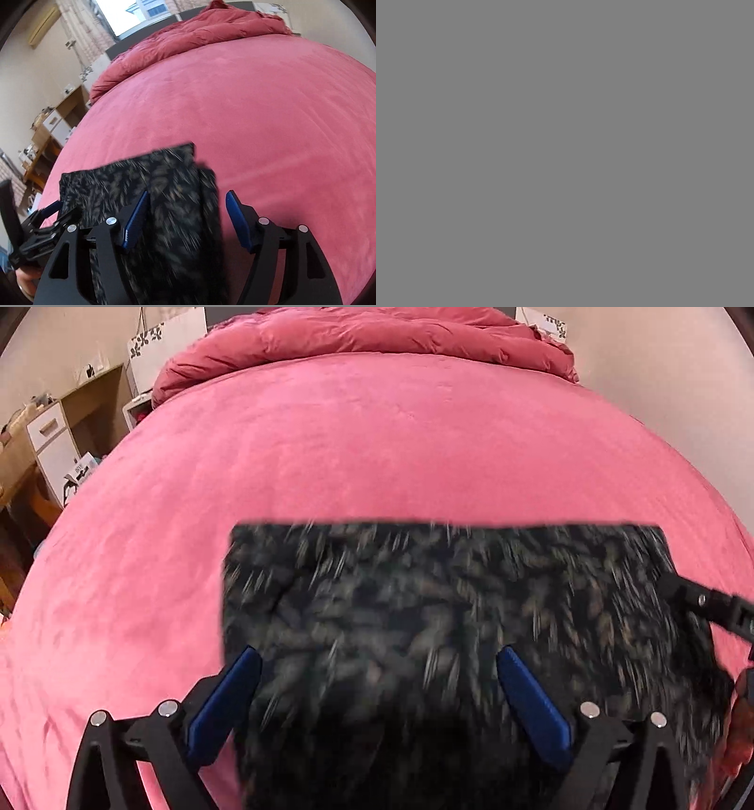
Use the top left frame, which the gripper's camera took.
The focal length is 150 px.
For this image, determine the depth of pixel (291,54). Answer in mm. Around 293 millimeters.
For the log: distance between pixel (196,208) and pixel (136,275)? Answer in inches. Just about 3.3 inches.
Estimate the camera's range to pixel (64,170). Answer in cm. I'd estimate 34.1 centimeters.
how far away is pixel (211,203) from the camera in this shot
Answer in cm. 12.2 centimeters, roughly.
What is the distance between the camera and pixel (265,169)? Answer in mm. Somewhere near 135 millimeters.
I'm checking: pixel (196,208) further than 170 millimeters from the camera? no
